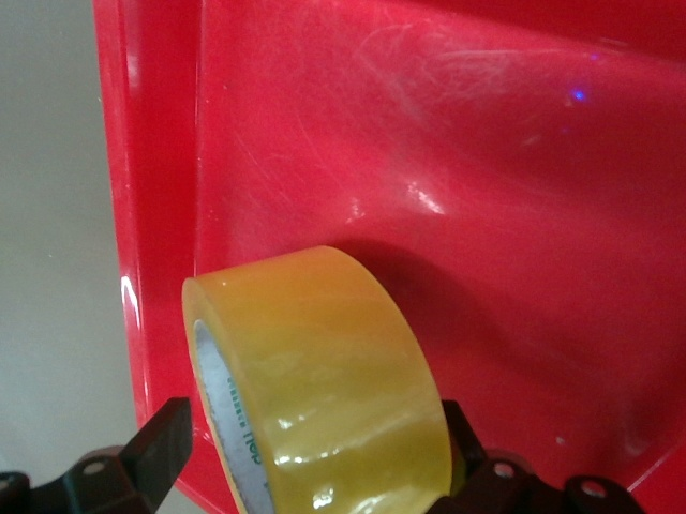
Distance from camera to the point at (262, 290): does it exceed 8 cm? yes
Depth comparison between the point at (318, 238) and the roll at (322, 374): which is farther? the point at (318, 238)
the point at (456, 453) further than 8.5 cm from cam yes
